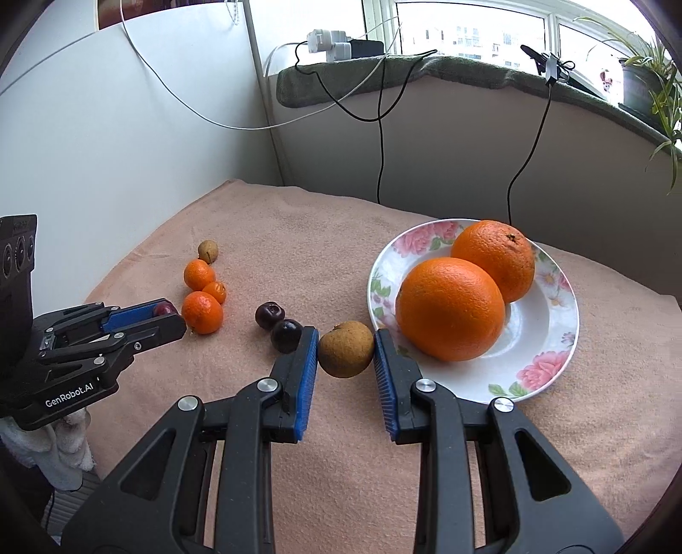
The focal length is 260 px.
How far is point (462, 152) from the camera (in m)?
0.345
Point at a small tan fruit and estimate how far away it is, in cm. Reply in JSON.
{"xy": [346, 349], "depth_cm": 10.3}
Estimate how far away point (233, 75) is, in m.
0.377
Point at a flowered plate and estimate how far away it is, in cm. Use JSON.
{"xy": [533, 349], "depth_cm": 15.0}
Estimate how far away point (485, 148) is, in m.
0.322
